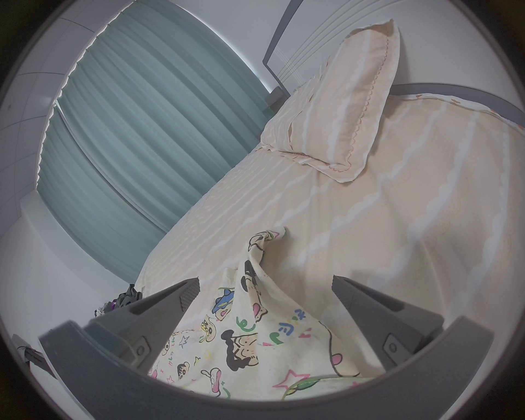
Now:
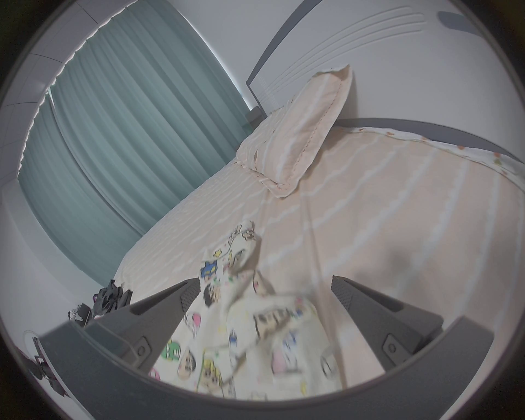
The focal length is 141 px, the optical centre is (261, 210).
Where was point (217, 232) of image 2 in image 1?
[246, 236]
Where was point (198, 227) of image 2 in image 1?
[221, 228]
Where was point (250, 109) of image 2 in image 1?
[270, 92]
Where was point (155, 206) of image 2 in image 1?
[177, 203]
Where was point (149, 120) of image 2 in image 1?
[163, 115]
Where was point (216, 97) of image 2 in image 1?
[232, 83]
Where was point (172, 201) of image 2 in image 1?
[194, 197]
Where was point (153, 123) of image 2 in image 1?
[167, 117]
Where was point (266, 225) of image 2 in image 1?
[331, 229]
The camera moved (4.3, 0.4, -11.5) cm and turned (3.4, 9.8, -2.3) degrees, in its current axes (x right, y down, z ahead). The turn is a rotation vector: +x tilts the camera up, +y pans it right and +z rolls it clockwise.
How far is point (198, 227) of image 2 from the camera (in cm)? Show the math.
In image 1: (221, 228)
Lens distortion: small
Corrected for the turn = (221, 228) rotated by (-3.4, -9.8, 2.3) degrees = (192, 236)
Parallax in y = 236 − 227 = 9 px, too small to triangulate
Estimated depth ≈ 46.7 cm
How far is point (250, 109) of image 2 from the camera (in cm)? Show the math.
In image 1: (270, 92)
Lens distortion: too large to triangulate
Estimated depth ≈ 122.3 cm
